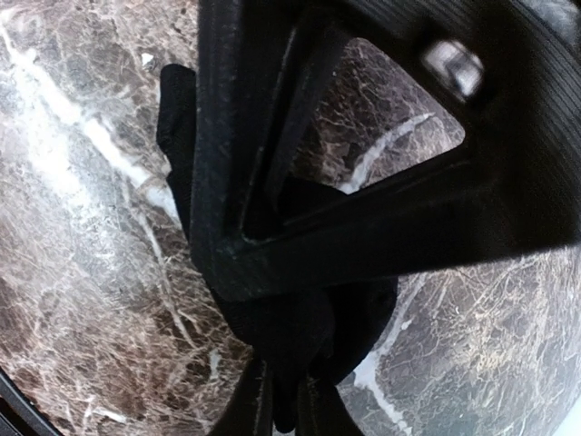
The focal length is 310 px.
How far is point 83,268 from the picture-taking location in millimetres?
75

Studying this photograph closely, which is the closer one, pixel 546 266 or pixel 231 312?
pixel 231 312

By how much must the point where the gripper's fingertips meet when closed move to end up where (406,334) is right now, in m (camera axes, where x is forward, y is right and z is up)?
(0.019, 0.050, 0.005)

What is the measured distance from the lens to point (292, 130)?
63 mm

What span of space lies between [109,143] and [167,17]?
4.1cm

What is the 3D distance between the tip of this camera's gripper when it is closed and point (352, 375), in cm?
3.1

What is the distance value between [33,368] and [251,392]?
0.249 feet

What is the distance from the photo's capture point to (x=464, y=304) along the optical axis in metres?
0.12

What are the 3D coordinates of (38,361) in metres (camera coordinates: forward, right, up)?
(0.072, -0.079, -0.047)

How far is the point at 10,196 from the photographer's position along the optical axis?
6.6cm

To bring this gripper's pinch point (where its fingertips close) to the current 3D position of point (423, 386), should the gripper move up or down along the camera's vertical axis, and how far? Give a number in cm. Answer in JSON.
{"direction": "down", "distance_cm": 2.7}

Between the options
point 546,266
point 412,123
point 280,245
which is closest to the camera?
point 280,245

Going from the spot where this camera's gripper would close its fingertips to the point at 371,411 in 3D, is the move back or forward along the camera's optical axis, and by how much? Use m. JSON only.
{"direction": "forward", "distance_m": 0.019}

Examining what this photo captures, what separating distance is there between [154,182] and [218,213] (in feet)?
0.11

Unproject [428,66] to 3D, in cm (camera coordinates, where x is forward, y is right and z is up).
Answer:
(2.5, 1.4, 1.4)

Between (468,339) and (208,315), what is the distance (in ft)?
0.41

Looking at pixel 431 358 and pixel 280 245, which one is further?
pixel 431 358

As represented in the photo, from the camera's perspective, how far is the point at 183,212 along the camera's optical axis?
0.269ft

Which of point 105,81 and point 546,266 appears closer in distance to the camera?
point 105,81

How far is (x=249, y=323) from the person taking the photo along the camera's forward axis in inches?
3.02

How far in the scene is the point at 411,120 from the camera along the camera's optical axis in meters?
0.10

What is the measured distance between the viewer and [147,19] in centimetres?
7.2

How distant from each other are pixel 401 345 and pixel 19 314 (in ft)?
0.45

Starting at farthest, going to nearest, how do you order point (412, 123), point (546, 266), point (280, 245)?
point (546, 266), point (412, 123), point (280, 245)

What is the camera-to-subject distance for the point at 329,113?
0.09 meters

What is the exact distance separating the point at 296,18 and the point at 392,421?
15.6 centimetres

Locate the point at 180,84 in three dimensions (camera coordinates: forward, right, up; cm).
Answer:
(7.7, -2.8, 3.6)
